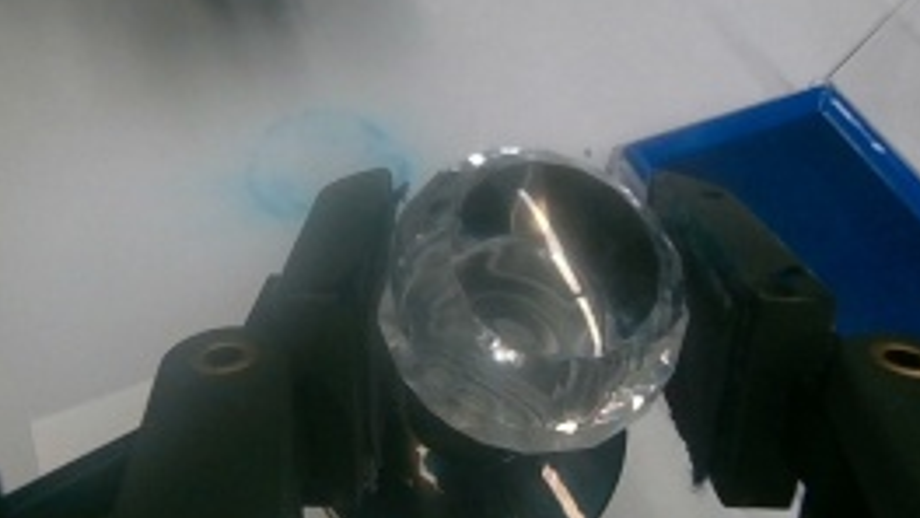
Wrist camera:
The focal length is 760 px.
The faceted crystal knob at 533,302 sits eighty-eight millimetres from the camera.
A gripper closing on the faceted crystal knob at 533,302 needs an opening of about thirty-four millimetres.
